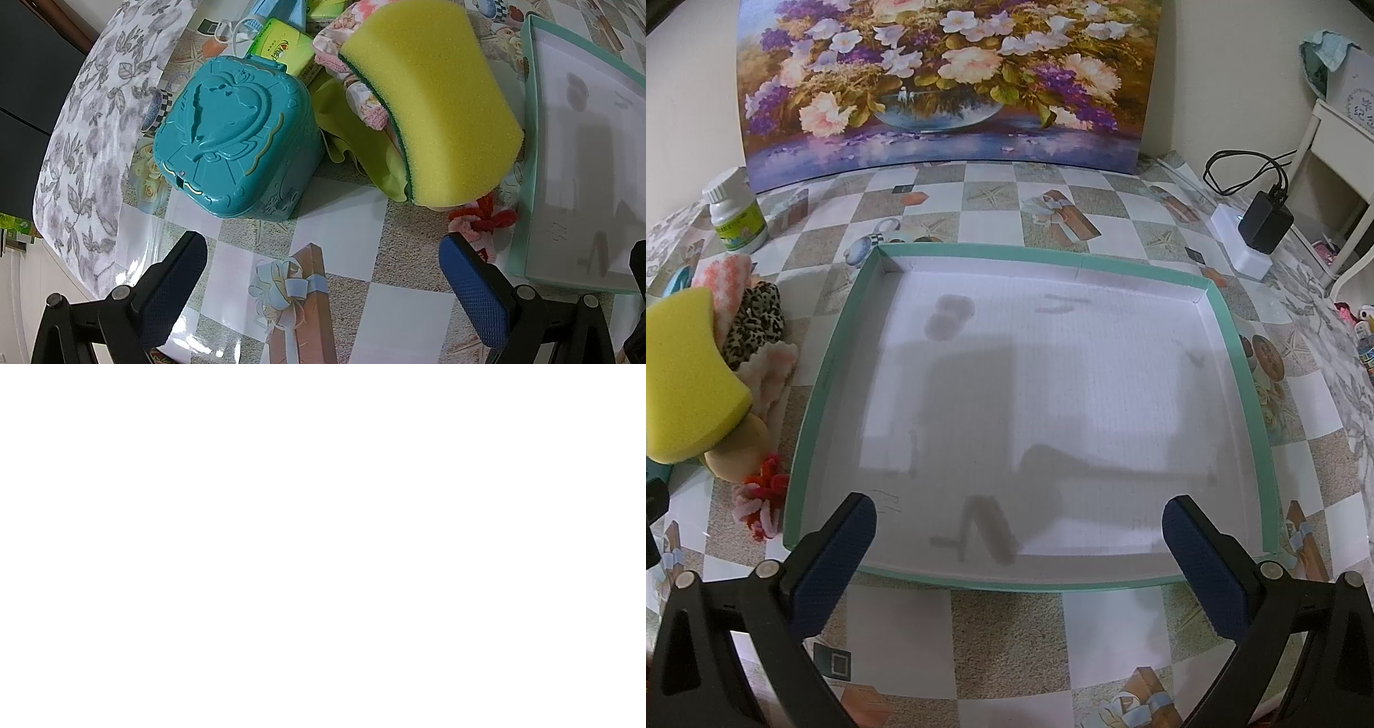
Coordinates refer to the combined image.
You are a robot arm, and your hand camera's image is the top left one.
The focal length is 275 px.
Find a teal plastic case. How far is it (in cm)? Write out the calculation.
Location: (233, 138)
Edges: (201, 208), (285, 71)
Apparent size = sqrt((285 - 201)^2 + (208 - 71)^2) = 161 px
Real size ≈ 8.1 cm
Depth = focal length * real size / apparent size = 275 * 8.1 / 161 = 13.8 cm
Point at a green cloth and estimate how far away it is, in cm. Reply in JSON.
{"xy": [359, 134], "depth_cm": 19.7}
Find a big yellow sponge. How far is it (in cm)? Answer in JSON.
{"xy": [434, 99], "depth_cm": 10.8}
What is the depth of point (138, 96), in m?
0.28
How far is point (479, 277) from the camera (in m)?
0.07
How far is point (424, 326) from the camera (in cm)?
15.3
